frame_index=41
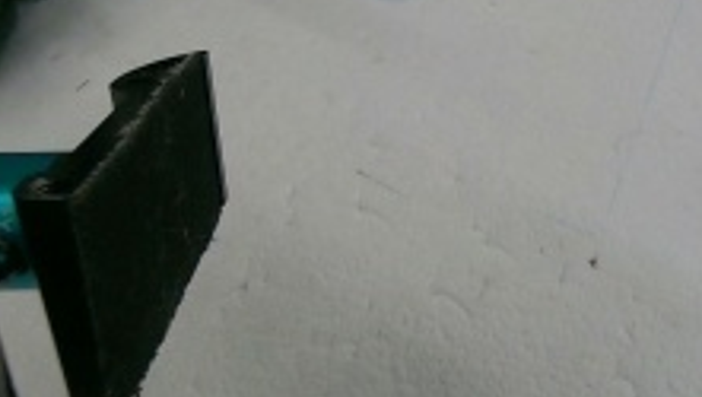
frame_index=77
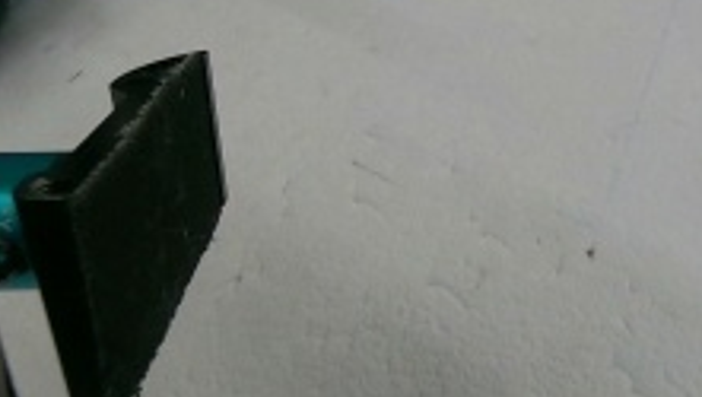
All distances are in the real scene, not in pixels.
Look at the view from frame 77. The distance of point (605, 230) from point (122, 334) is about 12.9 cm.
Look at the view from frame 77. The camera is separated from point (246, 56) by 20.4 cm.
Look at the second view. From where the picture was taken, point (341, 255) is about 16.9 cm away.
